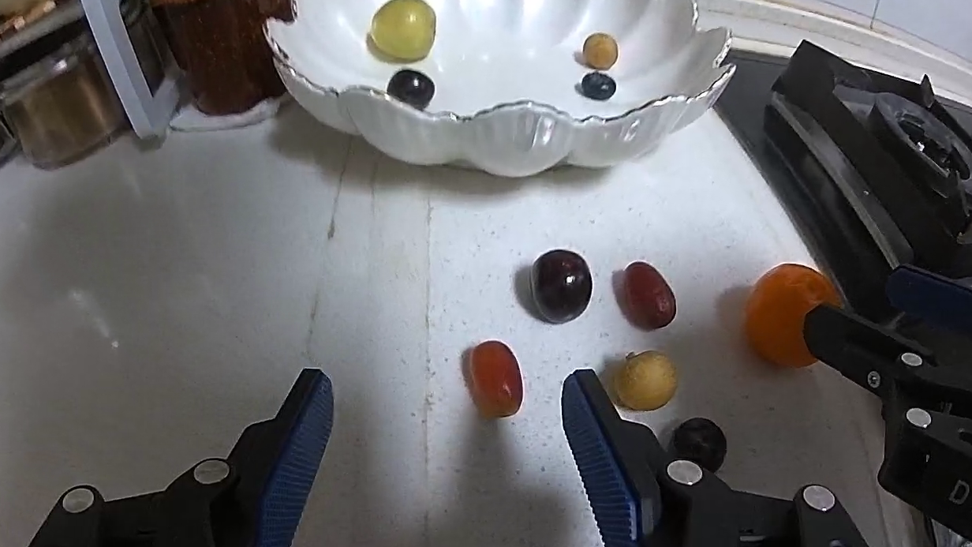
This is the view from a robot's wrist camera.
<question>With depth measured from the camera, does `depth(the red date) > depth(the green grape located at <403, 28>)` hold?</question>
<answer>no</answer>
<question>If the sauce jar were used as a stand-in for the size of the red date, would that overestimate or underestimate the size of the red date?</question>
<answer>overestimate</answer>
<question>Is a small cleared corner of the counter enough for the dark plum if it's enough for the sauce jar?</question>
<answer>yes</answer>
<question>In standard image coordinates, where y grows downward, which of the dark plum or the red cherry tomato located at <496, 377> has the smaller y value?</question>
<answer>the dark plum</answer>
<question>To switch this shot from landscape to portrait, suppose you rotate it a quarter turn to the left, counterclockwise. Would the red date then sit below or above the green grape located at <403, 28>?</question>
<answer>above</answer>
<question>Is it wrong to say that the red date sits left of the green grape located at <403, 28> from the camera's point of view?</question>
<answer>yes</answer>
